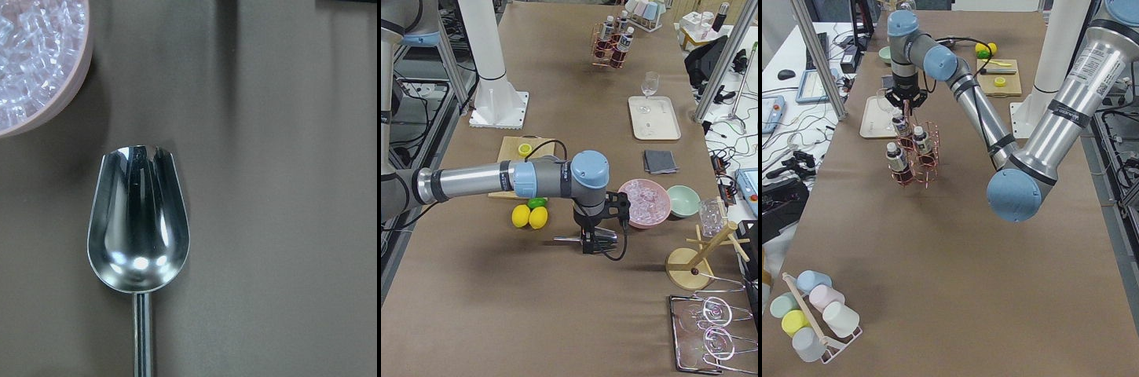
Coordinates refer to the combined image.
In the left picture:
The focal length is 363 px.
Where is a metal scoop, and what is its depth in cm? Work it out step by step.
Pixel: (137, 235)
Edge pixels: (90, 261), (185, 261)
Size in pixels = 185 - 90 = 95 px
Real size ≈ 9.2 cm
Distance = focal length * real size / size in pixels = 363 * 9.2 / 95 = 35.2 cm
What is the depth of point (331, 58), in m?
0.395
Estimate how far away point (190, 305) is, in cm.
39.1
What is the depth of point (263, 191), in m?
0.393
